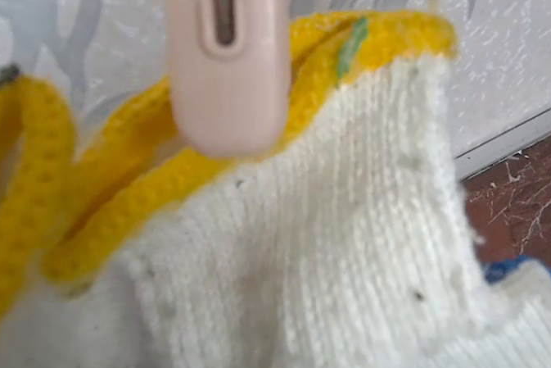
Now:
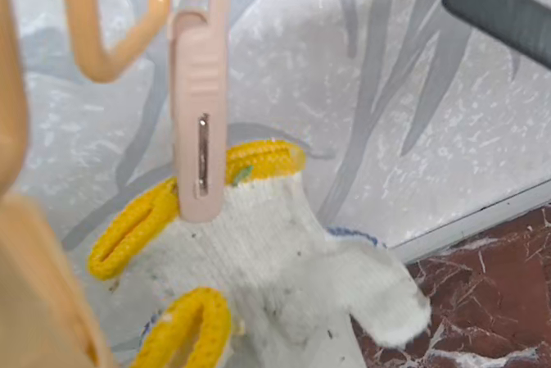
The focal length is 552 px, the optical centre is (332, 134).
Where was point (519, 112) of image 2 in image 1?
[477, 56]
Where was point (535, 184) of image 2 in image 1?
[496, 134]
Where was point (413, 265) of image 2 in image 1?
hidden
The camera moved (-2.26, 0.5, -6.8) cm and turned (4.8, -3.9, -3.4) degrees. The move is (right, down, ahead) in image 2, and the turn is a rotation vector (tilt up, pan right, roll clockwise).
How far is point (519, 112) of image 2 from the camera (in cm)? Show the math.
Match in image 1: (477, 56)
Lens distortion: small
Corrected for the turn = (477, 56) rotated by (-4.8, 3.9, 3.4) degrees = (520, 112)
Parallax in x = 520 - 519 = 1 px, too small to triangulate
Estimated depth ≈ 51.7 cm
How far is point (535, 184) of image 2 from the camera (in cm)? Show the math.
Match in image 1: (496, 134)
Lens distortion: small
Corrected for the turn = (496, 134) rotated by (-4.8, 3.9, 3.4) degrees = (537, 192)
Parallax in y = 192 - 184 = 8 px, too small to triangulate
Estimated depth ≈ 58.6 cm
